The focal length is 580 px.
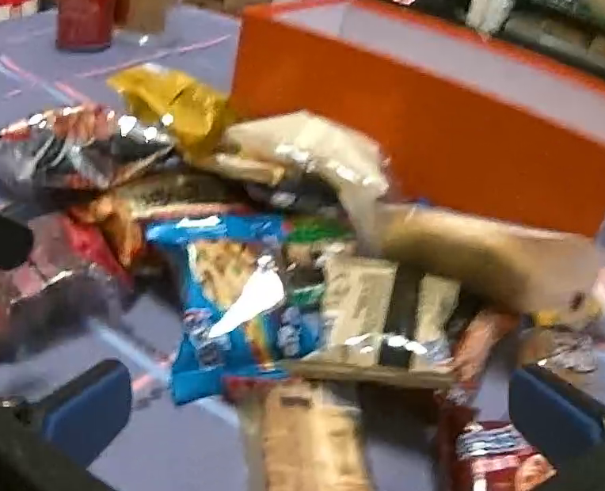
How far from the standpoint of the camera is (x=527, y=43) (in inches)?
60.90

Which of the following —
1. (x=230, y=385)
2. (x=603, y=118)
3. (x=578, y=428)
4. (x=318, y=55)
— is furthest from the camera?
(x=603, y=118)

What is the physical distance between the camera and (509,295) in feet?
0.95

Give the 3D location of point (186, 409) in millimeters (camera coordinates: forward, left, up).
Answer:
(243, 50, -70)

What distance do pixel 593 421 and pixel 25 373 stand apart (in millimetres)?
229

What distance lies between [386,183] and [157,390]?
0.529 ft

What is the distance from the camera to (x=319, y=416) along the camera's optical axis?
8.87 inches

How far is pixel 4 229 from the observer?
200mm

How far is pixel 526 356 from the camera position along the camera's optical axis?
280 millimetres

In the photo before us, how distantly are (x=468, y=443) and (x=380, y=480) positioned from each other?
40 millimetres

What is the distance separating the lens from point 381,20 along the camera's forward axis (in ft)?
1.72

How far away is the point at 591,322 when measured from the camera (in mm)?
318

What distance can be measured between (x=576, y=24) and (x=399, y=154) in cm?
149.4

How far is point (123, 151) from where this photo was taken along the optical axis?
0.31 metres

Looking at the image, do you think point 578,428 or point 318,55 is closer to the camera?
point 578,428

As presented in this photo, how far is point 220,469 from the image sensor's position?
22.1cm

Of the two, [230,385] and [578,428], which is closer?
[578,428]

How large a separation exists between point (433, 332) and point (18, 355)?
186 mm

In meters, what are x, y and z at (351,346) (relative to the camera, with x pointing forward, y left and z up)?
(0.239, -0.020, -0.041)

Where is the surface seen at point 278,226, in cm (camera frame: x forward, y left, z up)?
(31.1, 1.3, 1.0)

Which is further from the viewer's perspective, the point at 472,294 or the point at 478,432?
the point at 472,294

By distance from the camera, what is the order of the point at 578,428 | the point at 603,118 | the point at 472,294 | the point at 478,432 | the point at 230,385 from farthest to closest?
the point at 603,118 → the point at 472,294 → the point at 230,385 → the point at 478,432 → the point at 578,428

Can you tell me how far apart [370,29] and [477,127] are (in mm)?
230
